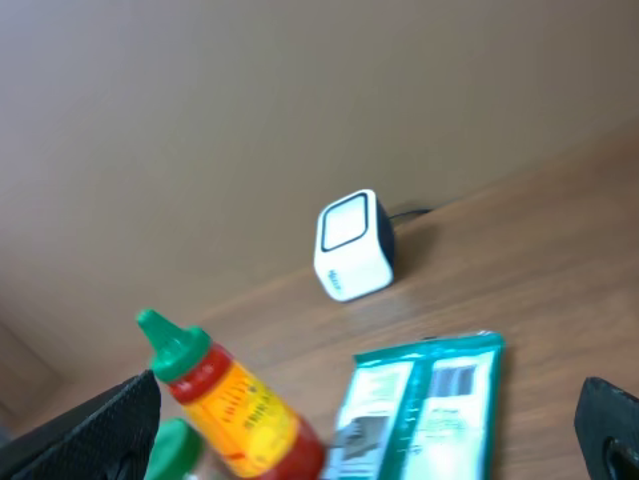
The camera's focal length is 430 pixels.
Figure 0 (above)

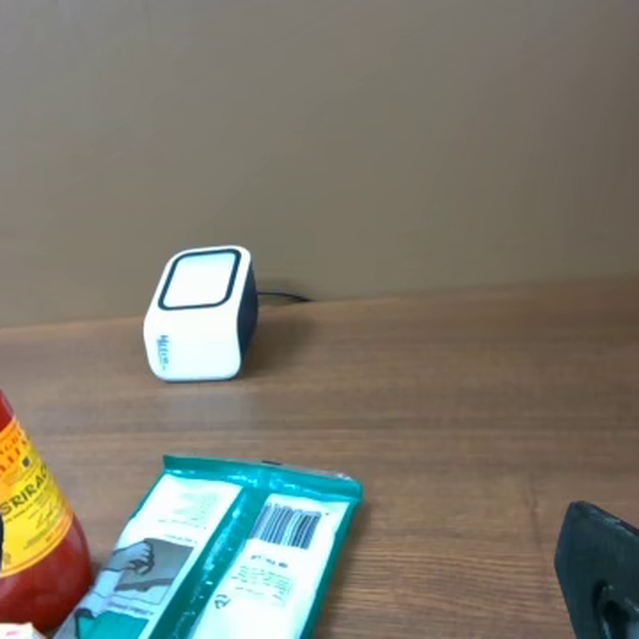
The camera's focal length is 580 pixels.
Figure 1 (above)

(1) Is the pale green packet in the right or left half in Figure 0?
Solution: Right
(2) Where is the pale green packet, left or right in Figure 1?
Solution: Left
